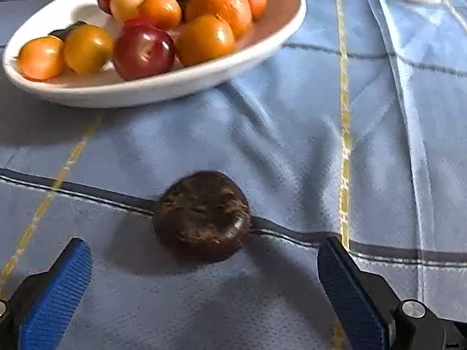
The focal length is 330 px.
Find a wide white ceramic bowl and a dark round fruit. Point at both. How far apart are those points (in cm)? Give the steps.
Wide white ceramic bowl: at (103, 88), depth ~ 17.0 cm
Dark round fruit: at (202, 219), depth ~ 13.0 cm
Offset in the image plane ~ 8.1 cm
Depth offset = 17.0 - 13.0 = 4.0 cm
Straight-line distance = sqrt(offset in the image plane**2 + depth offset**2) = sqrt(8.1**2 + 4.0**2) = 9.0 cm
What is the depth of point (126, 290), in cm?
13.3
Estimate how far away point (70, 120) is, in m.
0.218
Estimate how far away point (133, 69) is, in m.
0.194
